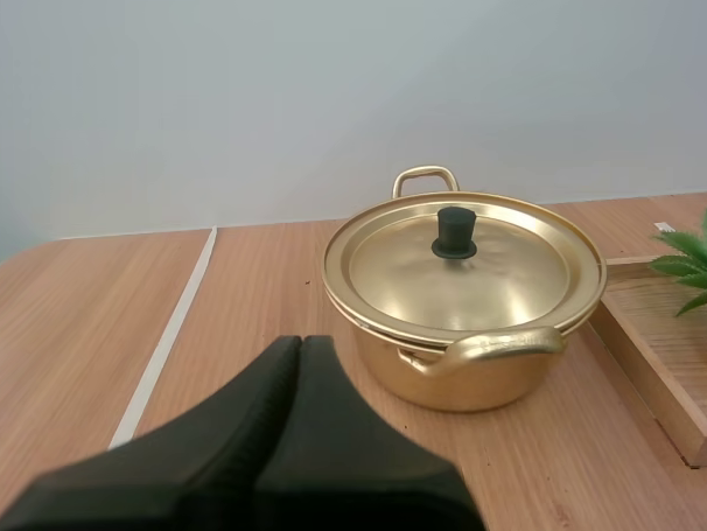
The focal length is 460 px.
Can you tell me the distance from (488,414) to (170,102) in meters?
0.385

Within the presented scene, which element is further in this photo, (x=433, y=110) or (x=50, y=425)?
(x=433, y=110)

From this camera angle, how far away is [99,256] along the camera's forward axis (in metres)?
0.468

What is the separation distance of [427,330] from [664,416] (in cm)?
14.7

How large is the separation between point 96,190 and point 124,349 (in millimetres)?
217

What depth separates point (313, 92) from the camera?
16.72 inches

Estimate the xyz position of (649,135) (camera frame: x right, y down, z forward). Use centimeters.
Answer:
(30.3, -13.3, 45.5)

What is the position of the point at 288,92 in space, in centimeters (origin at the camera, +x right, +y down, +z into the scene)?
(-6.1, -16.3, 42.4)

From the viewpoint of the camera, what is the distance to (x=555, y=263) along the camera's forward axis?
27.6 centimetres

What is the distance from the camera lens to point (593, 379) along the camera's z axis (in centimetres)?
28.8

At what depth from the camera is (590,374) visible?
0.292m

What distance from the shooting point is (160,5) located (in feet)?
1.249

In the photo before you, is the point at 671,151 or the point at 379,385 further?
the point at 671,151

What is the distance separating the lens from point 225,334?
0.353m

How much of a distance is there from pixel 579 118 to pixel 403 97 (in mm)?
178

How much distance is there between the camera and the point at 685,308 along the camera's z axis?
309 millimetres

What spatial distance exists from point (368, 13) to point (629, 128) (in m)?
0.286

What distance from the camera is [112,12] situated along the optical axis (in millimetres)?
383

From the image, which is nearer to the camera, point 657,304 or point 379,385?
point 379,385

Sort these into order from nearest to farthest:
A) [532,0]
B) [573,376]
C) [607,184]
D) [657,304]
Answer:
[573,376]
[657,304]
[532,0]
[607,184]

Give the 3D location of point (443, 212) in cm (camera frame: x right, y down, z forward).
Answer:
(5.5, -3.2, 27.5)

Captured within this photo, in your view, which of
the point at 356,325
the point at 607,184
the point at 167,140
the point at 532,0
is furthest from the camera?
the point at 607,184

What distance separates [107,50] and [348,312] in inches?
13.42
